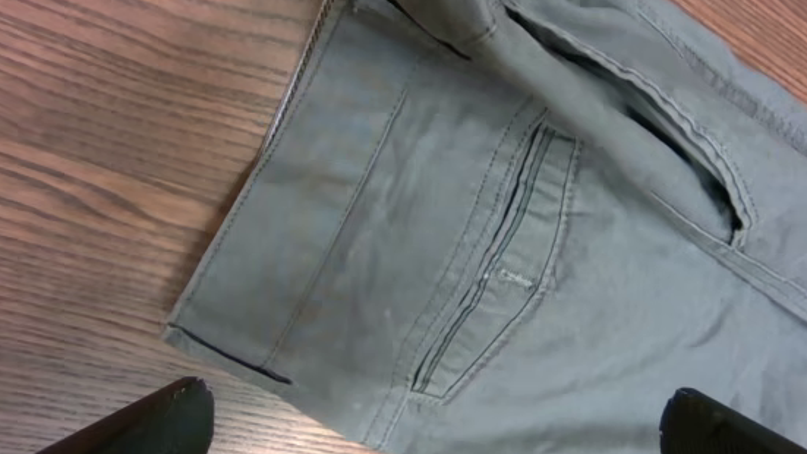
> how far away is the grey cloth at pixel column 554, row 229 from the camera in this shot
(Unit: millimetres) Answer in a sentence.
The grey cloth is at a depth of 240 mm.
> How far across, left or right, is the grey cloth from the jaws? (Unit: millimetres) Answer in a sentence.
The TCP must translate sideways to align with the grey cloth, by 58 mm to the right.
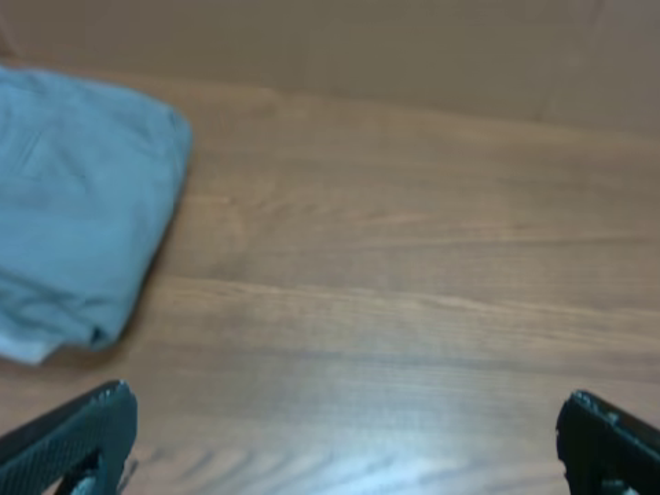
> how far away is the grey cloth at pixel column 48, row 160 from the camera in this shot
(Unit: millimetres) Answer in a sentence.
The grey cloth is at a depth of 385 mm.
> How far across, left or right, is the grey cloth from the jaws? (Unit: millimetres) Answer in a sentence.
The TCP must translate sideways to align with the grey cloth, by 263 mm to the left.
